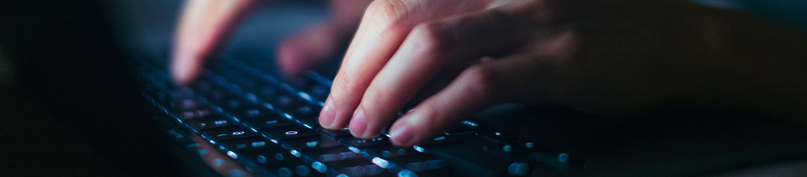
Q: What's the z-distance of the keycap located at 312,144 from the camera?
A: Approx. 15.4 cm
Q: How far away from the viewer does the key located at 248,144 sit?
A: Approx. 15.0 cm
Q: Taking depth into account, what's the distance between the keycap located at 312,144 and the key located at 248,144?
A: Approx. 1.7 cm
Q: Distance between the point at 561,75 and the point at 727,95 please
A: Approx. 6.8 cm
